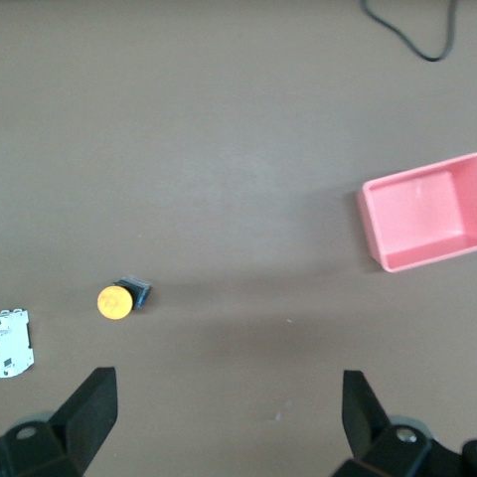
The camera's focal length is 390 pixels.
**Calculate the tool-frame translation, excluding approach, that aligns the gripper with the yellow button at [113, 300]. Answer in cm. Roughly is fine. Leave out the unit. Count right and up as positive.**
(-15, -4)

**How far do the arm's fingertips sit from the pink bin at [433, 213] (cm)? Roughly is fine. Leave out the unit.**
43

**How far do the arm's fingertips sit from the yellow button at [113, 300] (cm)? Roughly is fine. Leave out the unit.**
31

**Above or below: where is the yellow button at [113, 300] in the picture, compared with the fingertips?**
above

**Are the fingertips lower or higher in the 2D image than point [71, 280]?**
lower

